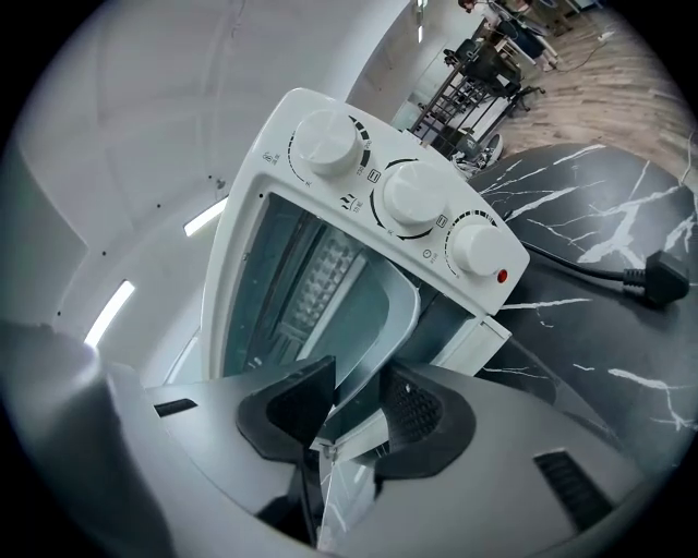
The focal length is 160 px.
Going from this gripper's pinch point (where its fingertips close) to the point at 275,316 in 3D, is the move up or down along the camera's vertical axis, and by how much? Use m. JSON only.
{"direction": "down", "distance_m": 0.032}

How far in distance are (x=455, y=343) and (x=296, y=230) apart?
7.94 inches

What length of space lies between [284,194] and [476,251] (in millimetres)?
134

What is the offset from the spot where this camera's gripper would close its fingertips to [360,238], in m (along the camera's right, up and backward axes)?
(0.010, 0.082, -0.006)

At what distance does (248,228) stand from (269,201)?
0.026 metres

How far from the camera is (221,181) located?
1.676 m

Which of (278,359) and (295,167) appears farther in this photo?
(278,359)

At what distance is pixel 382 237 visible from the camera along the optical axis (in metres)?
0.106

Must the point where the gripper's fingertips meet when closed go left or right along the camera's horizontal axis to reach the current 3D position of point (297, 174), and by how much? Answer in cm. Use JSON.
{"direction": "left", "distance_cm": 3.1}

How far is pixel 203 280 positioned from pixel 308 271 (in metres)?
3.559

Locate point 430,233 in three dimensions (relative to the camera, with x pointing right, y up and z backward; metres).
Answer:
(0.050, 0.031, -0.105)

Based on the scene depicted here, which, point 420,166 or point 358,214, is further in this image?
point 358,214

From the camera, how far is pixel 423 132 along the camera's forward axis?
2084 millimetres

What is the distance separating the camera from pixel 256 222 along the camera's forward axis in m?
0.110

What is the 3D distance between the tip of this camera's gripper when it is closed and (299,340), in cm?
34.4

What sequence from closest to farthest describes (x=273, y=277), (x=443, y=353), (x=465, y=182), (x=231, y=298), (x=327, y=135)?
(x=327, y=135)
(x=465, y=182)
(x=231, y=298)
(x=443, y=353)
(x=273, y=277)

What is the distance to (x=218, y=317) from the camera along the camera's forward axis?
128mm

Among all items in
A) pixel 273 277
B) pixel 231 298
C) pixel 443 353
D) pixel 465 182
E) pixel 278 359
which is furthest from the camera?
pixel 278 359

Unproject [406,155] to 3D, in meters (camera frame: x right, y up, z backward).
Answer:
(0.032, 0.080, -0.089)

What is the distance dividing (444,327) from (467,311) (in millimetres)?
33

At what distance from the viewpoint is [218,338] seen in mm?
138

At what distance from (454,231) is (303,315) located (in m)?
0.382

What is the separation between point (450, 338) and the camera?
15.4 centimetres

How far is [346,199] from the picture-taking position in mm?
98

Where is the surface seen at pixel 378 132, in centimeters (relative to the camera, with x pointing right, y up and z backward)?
(1.4, 9.4, -8.4)

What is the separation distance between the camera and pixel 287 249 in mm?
172

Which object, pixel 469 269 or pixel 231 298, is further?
pixel 231 298
